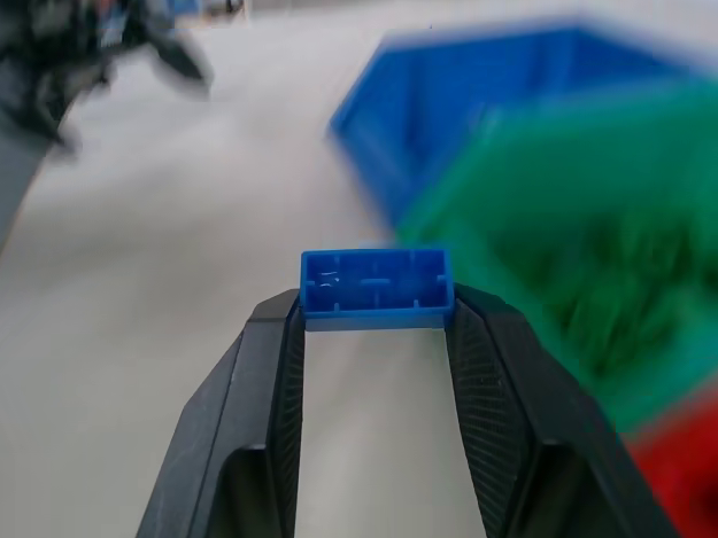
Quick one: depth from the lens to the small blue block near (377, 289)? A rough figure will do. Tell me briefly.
10cm, roughly.

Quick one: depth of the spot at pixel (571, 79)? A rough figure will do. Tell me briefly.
31cm, roughly.

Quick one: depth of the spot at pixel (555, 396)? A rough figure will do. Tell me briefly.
6cm, roughly.

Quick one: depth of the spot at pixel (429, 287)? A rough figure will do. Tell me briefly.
10cm, roughly.

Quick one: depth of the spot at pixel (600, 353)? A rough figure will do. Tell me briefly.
17cm, roughly.

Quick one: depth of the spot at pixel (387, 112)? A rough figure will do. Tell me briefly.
28cm, roughly.

